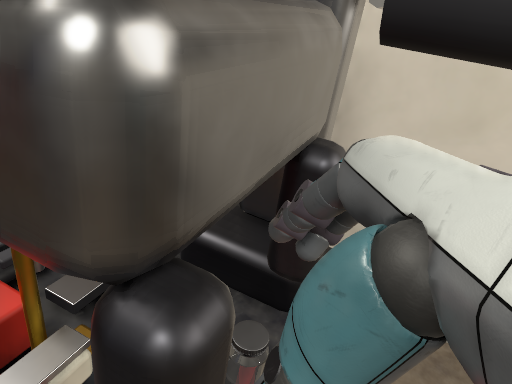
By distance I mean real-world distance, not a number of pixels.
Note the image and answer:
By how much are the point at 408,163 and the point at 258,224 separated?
69.5 centimetres

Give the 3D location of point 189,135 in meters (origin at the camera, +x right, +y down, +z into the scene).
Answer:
(-0.034, -0.029, 0.186)

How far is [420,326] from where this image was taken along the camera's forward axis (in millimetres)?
89

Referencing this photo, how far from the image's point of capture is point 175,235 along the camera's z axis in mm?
209

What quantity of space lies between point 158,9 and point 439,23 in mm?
161

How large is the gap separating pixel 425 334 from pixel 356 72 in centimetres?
181.9

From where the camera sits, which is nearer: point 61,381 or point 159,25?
point 159,25

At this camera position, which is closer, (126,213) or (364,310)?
(364,310)

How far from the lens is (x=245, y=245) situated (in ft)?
2.39

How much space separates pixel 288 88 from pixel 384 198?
205 millimetres

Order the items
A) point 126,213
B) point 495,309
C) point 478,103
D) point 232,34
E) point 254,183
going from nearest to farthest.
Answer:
point 495,309 → point 126,213 → point 232,34 → point 254,183 → point 478,103

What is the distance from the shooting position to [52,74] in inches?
5.72

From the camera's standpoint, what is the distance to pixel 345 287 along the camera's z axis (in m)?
0.10

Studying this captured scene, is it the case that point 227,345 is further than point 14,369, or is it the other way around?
point 14,369

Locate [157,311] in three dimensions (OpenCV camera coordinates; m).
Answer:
(-0.053, 0.064, 0.199)

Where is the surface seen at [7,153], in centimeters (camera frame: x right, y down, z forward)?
(-11.4, -1.8, 16.9)

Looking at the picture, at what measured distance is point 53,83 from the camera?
0.479 feet

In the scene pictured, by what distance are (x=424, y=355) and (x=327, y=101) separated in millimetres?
370

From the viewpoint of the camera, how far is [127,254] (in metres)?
0.19

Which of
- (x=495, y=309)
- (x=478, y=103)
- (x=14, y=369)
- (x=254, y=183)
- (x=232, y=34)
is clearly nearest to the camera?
(x=495, y=309)

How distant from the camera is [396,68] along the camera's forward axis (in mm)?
1671

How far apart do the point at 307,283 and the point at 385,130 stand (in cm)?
182.0

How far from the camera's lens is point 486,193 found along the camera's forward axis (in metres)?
0.08
